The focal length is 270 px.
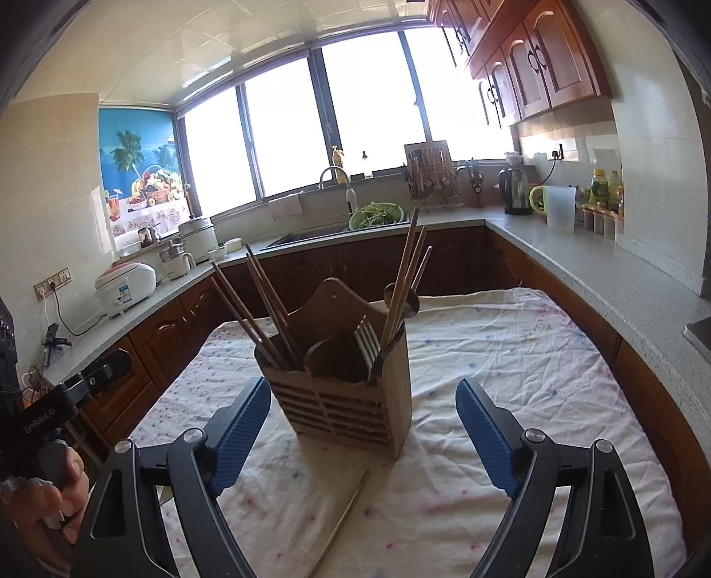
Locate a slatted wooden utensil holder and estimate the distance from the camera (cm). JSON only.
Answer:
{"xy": [345, 407], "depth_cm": 25.6}

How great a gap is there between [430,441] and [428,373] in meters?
0.123

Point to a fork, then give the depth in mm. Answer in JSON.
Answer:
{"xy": [367, 338], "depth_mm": 204}

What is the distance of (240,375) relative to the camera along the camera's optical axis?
1.553 ft

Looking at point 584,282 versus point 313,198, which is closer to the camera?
point 584,282

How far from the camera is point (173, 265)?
4.320 feet

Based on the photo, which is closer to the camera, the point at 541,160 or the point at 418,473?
the point at 418,473

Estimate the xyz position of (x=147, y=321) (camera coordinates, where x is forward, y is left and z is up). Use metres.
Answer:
(0.913, 0.917, -0.071)

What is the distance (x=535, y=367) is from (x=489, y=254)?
91.1 centimetres

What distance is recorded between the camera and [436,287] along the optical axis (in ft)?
4.220

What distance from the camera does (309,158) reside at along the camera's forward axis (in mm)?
1798

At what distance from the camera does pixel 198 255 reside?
155.9 cm

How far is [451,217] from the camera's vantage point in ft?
4.076

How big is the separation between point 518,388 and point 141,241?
6.730ft

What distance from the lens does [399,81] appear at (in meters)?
1.448

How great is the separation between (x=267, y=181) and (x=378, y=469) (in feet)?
7.085

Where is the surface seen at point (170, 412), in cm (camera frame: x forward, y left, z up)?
(38.6, 35.0, -19.7)

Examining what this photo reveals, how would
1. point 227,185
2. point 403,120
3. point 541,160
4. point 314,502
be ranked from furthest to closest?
point 227,185 → point 403,120 → point 541,160 → point 314,502

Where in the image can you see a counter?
(600,267)

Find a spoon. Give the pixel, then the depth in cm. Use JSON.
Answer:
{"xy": [411, 305], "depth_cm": 23.2}

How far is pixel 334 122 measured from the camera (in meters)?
1.637
